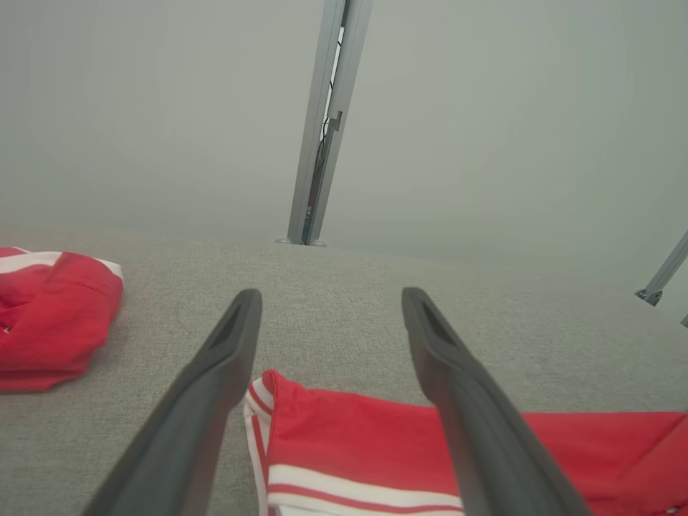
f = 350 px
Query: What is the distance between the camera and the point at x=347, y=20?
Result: 58.8 cm
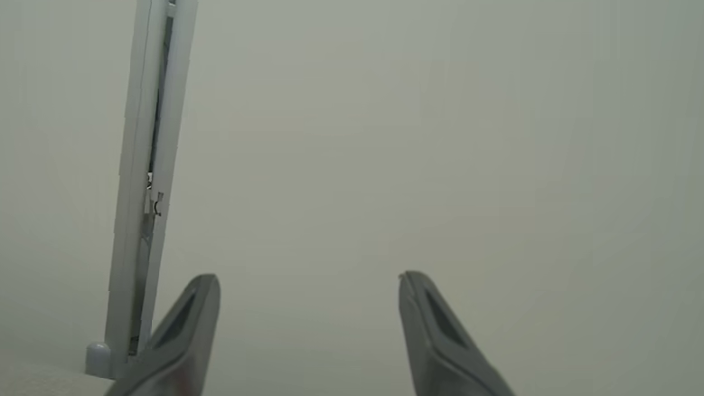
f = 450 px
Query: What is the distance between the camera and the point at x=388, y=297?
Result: 66.7 cm
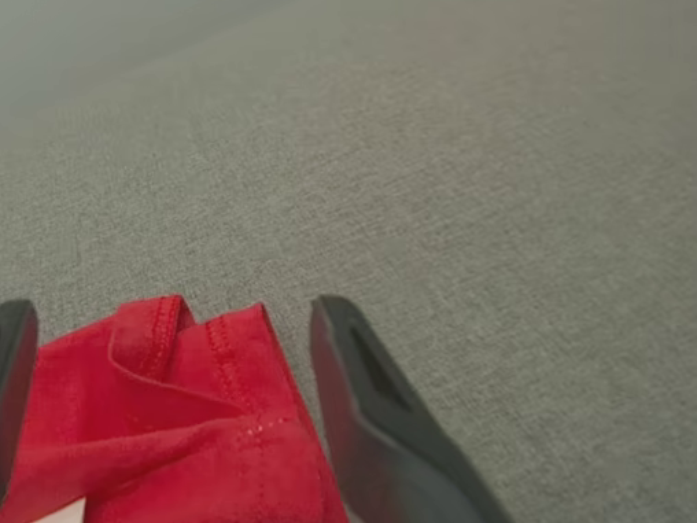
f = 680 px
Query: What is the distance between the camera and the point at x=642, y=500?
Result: 17.2 cm
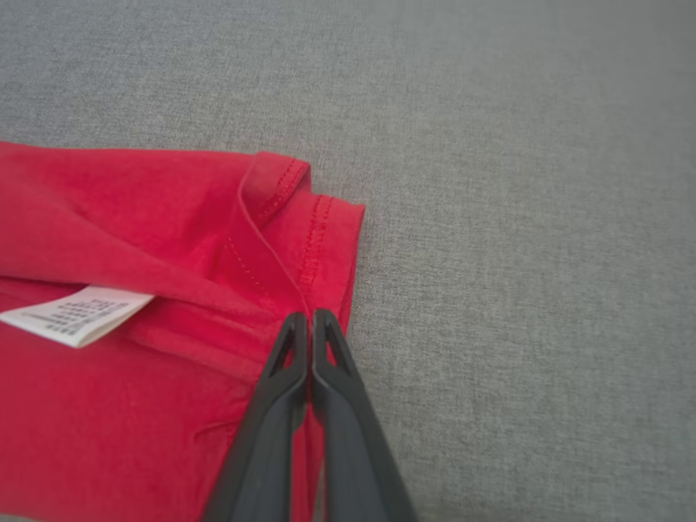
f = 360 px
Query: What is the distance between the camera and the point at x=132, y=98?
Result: 16.7 cm
